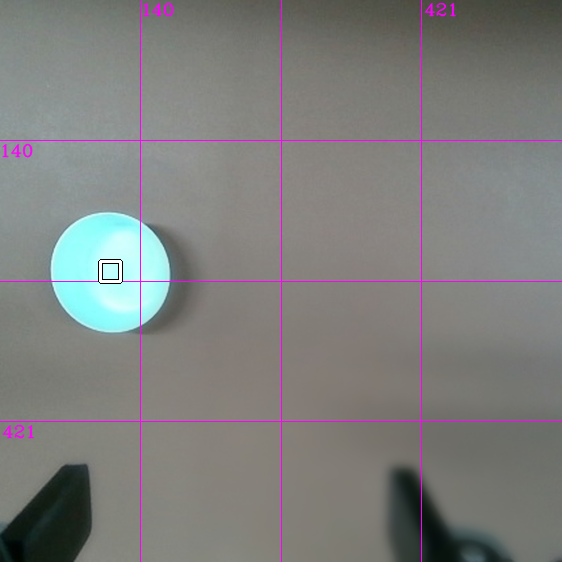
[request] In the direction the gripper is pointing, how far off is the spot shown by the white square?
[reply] 0.383m from the fingertips.
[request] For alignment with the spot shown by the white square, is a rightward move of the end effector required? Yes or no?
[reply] no
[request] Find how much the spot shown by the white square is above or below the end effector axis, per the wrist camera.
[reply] Moving 0.041m up aligns it.
